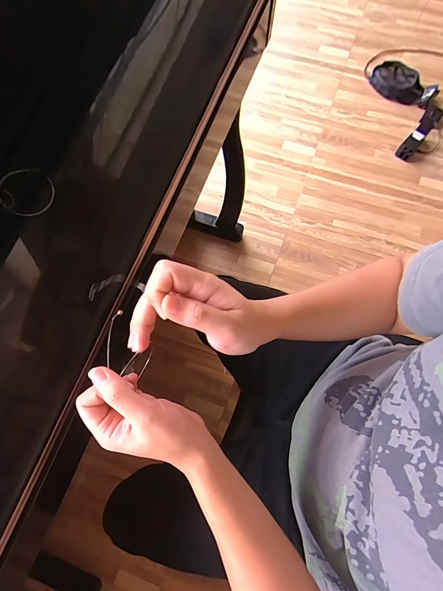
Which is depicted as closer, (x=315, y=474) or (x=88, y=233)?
(x=315, y=474)

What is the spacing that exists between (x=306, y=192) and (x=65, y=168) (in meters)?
0.935

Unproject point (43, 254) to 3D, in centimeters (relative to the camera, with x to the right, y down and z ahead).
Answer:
(-75.0, -15.0, 126.9)

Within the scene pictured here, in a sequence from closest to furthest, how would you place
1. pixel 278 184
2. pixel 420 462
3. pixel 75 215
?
pixel 420 462 → pixel 75 215 → pixel 278 184

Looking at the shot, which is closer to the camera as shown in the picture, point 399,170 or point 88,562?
point 88,562

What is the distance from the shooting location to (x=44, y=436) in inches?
61.32

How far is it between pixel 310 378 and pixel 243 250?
2.806 ft

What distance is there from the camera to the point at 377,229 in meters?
1.349

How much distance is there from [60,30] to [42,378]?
1411 millimetres

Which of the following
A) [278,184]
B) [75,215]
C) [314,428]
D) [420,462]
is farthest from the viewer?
[278,184]

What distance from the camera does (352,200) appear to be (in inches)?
55.13

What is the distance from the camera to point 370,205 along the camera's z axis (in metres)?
1.394

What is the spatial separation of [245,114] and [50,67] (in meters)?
0.848

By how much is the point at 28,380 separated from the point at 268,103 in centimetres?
178.8

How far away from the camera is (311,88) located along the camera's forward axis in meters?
1.617

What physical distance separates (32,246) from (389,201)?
57.46 inches

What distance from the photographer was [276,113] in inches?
61.11

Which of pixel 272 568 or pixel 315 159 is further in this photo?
pixel 315 159

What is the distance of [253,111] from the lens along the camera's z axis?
5.104 ft

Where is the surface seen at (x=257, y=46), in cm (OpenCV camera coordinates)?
(14.8, -110.2, 170.0)

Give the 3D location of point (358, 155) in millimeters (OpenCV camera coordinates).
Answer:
(562, -548, 1479)

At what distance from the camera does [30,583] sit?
2.524 ft

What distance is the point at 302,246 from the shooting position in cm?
131.1
